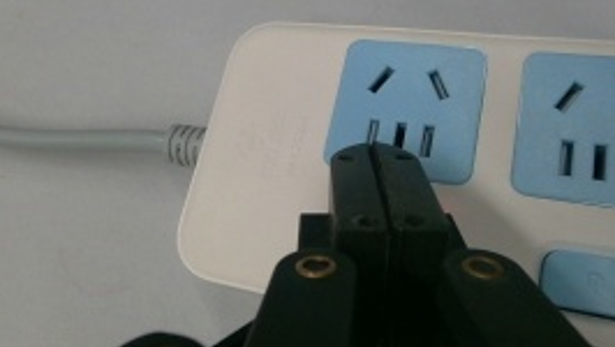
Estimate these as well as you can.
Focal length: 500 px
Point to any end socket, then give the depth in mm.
(403, 107), 117 mm

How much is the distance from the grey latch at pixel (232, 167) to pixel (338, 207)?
I don't see any grey latch in this image.

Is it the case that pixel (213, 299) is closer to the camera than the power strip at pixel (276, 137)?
Nope

